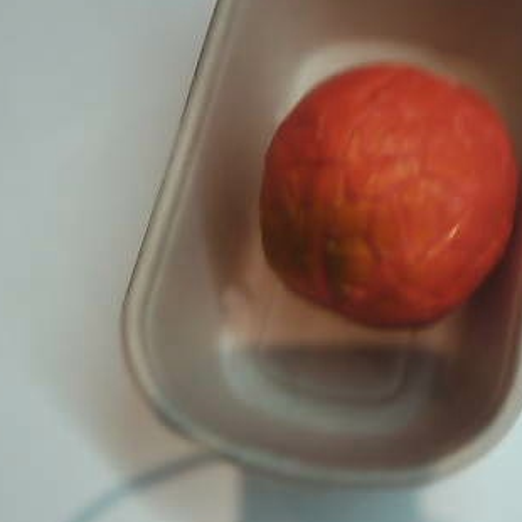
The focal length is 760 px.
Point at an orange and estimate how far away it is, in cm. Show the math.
Position in the image: (391, 177)
Edges: (342, 314), (434, 75)
Span in pixels = √((434 − 342)² + (314 − 75)²) = 256 px
Physical span ≈ 7.1 cm
Distance = focal length × physical span ÷ span in pixels = 760 × 7.1 ÷ 256 = 21.1 cm
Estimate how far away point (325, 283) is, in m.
0.207
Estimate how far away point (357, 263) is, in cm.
20.0
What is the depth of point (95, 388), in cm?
26.3
